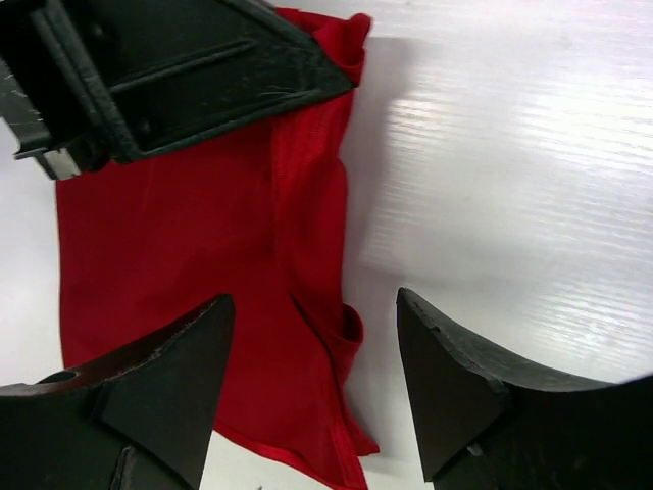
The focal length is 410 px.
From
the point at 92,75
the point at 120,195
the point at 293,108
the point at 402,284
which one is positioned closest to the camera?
the point at 92,75

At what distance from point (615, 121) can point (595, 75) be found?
0.019m

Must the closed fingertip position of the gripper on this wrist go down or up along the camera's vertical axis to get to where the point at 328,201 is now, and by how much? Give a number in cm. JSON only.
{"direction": "up", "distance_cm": 3.9}

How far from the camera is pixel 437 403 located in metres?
0.095

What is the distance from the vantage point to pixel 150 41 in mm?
125

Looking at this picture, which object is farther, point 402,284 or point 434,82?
point 402,284

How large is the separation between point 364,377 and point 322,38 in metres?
0.162

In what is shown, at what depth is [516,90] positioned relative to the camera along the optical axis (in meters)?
0.159

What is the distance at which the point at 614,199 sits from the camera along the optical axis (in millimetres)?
156

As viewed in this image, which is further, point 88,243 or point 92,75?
point 88,243

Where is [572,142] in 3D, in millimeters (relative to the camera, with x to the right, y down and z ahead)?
(96, -41, 157)

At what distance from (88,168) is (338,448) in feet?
0.559

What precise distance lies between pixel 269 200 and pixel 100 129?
0.281ft

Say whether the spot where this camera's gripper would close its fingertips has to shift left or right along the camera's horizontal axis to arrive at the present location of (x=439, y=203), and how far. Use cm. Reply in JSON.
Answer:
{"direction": "right", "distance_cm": 5.5}

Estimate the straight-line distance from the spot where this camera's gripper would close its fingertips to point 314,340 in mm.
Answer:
62

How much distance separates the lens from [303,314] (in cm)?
18.9

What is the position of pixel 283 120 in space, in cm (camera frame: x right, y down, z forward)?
(-1.7, -4.8, 15.2)

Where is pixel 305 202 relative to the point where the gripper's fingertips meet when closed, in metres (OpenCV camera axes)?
(-0.004, -0.038, 0.018)

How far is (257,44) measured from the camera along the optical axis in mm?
132

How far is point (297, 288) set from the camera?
0.178 meters

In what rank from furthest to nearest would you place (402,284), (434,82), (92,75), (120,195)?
(120,195)
(402,284)
(434,82)
(92,75)

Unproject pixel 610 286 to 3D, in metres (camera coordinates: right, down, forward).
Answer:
(0.116, 0.016, 0.164)

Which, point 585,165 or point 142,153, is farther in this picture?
point 585,165

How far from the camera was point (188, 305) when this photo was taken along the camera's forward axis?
22.7 cm

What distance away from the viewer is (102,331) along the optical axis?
0.828 ft

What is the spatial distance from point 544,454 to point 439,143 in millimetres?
142

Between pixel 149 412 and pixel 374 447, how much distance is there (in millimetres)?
166
